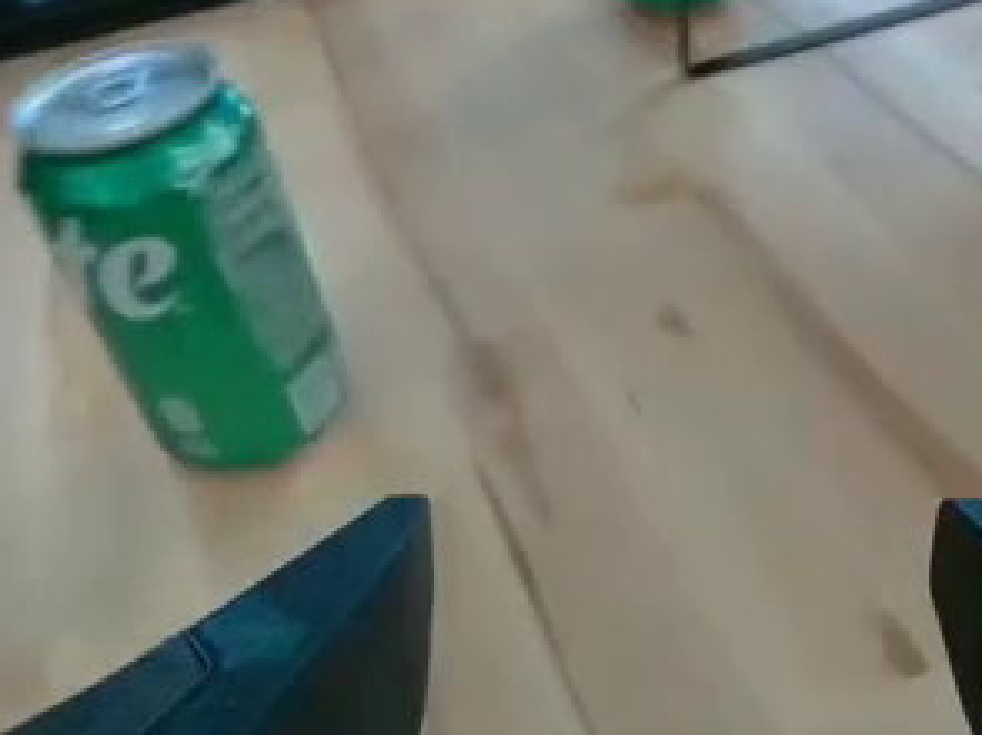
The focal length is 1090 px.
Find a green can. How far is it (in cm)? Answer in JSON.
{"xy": [151, 182], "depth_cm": 27.2}
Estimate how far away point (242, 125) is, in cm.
29.0
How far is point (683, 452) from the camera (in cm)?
33.7
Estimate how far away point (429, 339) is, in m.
0.386
